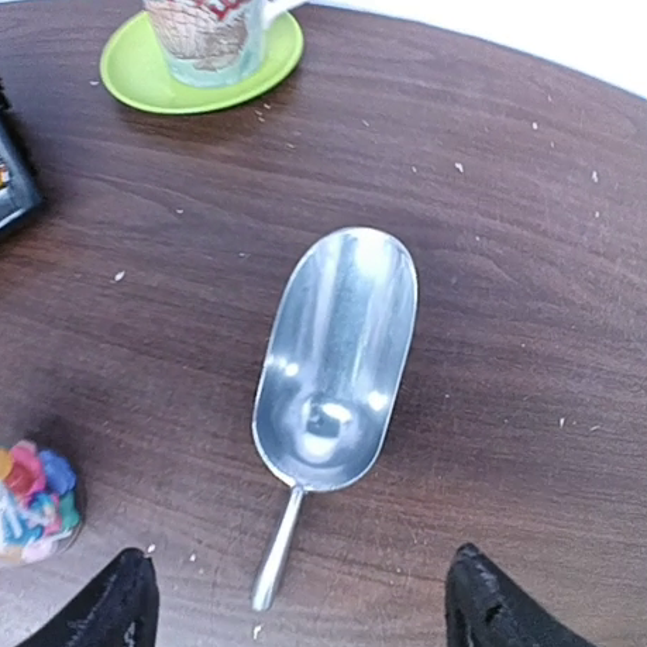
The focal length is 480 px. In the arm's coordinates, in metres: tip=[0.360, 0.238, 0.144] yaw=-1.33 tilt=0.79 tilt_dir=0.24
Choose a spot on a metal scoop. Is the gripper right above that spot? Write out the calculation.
Metal scoop: at (343, 331)
Spot straight below the gripper: (300, 532)
Gap right in the picture ~ 0.020 m
Gap up in the picture ~ 0.086 m
Picture right, in the arm's axes = (cos(yaw), sin(yaw)) = (cos(-1.33), sin(-1.33)) = (0.238, -0.971)
Picture up, in the arm's axes = (-sin(yaw), cos(yaw)) = (0.971, 0.238)
Move = gap right * picture right + gap up * picture up = 0.020 * (0.238, -0.971) + 0.086 * (0.971, 0.238) = (0.088, 0.001) m
Goal = tip + move = (0.360, 0.238) + (0.088, 0.001) = (0.448, 0.239) m
Length of the move = sqrt(0.088**2 + 0.001**2) = 0.088 m
Lined up (within 0.02 m)? 0.088 >= 0.02, so no
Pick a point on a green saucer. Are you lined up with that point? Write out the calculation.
Green saucer: at (136, 75)
Spot straight below the gripper: (300, 532)
Gap right in the picture ~ -0.115 m
Gap up in the picture ~ 0.302 m
Picture right, in the arm's axes = (cos(yaw), sin(yaw)) = (cos(-1.33), sin(-1.33)) = (0.238, -0.971)
Picture up, in the arm's axes = (-sin(yaw), cos(yaw)) = (0.971, 0.238)
Move = gap right * picture right + gap up * picture up = -0.115 * (0.238, -0.971) + 0.302 * (0.971, 0.238) = (0.266, 0.184) m
Goal = tip + move = (0.360, 0.238) + (0.266, 0.184) = (0.626, 0.422) m
Length of the move = sqrt(0.266**2 + 0.184**2) = 0.323 m
Lined up (within 0.02 m)? 0.323 >= 0.02, so no
